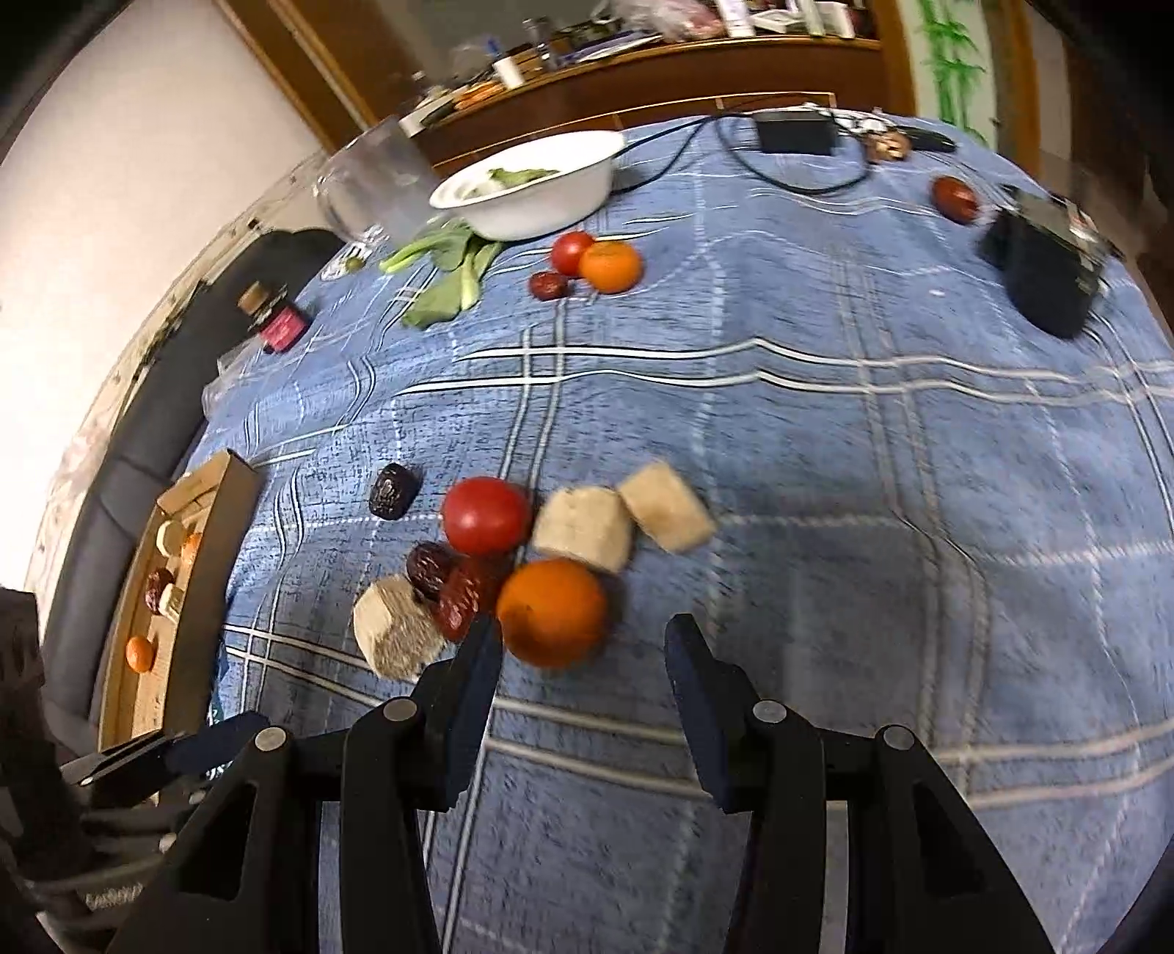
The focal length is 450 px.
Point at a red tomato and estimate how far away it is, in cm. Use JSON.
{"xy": [483, 511], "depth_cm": 15.5}
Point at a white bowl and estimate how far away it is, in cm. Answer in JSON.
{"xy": [532, 210], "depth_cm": 25.6}
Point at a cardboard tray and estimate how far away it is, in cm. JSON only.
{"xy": [213, 501], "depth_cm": 23.6}
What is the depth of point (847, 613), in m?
0.111
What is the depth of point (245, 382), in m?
0.426
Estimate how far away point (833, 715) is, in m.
0.101
